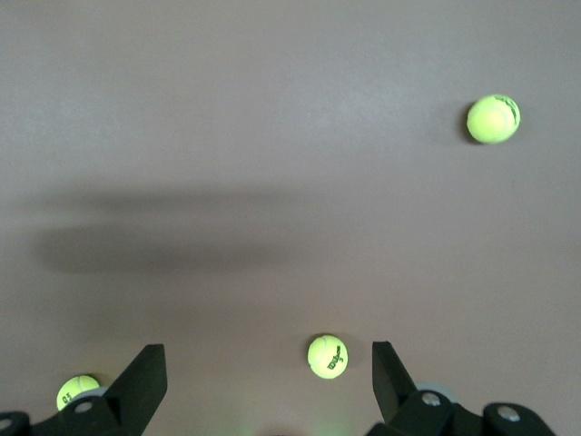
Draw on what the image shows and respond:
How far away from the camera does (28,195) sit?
591 millimetres

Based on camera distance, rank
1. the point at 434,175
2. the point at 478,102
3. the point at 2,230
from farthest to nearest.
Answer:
1. the point at 2,230
2. the point at 434,175
3. the point at 478,102

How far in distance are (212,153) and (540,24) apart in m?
0.520

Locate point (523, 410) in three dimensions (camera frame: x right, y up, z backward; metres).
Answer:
(0.063, -0.052, -0.095)

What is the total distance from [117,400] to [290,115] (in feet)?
1.602

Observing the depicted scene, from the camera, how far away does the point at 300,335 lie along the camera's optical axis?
2.070 feet

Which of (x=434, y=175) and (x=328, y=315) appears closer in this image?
(x=434, y=175)

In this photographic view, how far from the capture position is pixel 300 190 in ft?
1.877

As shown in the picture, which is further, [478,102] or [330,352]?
[330,352]

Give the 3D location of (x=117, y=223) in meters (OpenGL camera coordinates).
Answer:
(-0.299, -0.008, -0.597)

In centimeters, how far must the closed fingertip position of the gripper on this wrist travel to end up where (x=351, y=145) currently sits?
44.0

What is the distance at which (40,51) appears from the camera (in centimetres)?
53.9

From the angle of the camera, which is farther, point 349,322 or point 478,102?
point 349,322

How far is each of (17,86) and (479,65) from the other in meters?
0.715

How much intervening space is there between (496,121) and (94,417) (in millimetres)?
548

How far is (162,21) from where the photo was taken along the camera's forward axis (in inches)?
20.59

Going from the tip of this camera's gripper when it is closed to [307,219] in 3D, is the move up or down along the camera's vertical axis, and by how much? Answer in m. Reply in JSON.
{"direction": "up", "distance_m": 0.060}

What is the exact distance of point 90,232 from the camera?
0.602 metres

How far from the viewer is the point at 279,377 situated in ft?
2.140

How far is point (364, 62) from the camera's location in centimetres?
52.5

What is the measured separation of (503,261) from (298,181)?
36.9 cm

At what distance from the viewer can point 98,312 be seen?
63.6 centimetres

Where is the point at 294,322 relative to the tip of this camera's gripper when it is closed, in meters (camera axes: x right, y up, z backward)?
(0.014, -0.124, -0.462)

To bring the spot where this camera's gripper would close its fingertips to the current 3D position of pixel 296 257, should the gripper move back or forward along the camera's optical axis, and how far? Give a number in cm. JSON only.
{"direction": "forward", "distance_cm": 43.4}

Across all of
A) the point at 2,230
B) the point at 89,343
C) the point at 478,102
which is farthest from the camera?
the point at 89,343

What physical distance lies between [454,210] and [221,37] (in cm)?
45.4

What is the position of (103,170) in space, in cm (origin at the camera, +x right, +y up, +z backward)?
(-31.4, 8.1, -57.7)
